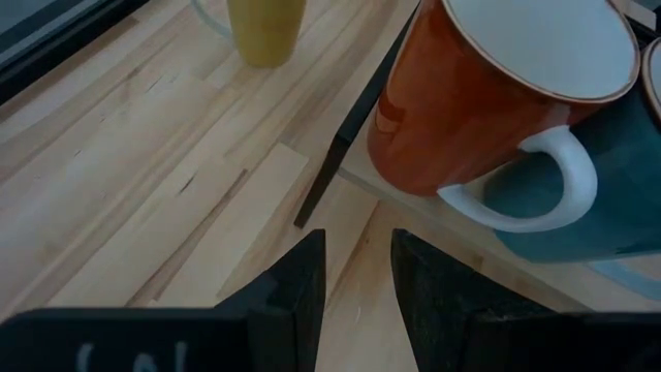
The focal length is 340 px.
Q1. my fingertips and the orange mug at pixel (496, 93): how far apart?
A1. 7.5 cm

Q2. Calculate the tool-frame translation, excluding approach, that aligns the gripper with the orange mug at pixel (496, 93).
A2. right by 5.0 cm; up by 4.7 cm

